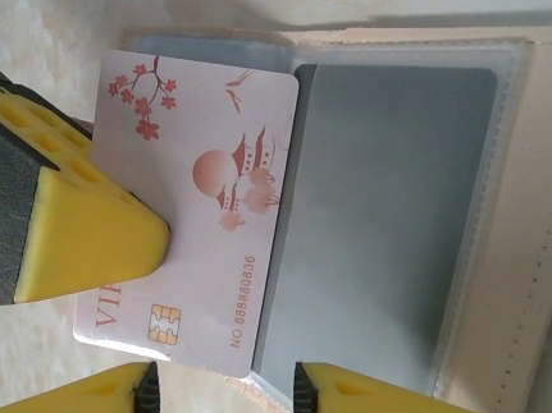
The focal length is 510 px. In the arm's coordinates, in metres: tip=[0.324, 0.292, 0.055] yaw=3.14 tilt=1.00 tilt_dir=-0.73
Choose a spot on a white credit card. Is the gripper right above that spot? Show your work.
White credit card: at (200, 219)
Where the gripper would land: (357, 360)
Offset right in the image: about -0.037 m
Offset up in the image: about 0.035 m
Image right, in the arm's axes = (cos(yaw), sin(yaw)) = (cos(3.14), sin(3.14)) = (-1.000, 0.002)
Image up, in the arm's axes = (-sin(yaw), cos(yaw)) = (-0.002, -1.000)
Move = offset right * image right + offset up * image up = -0.037 * (-1.000, 0.002) + 0.035 * (-0.002, -1.000) = (0.037, -0.035) m
Goal = tip + move = (0.324, 0.292) + (0.037, -0.035) = (0.361, 0.257) m
Length of the move = sqrt(0.037^2 + (-0.035)^2) = 0.051 m
Lined up (within 0.02 m)? 0.051 >= 0.02, so no
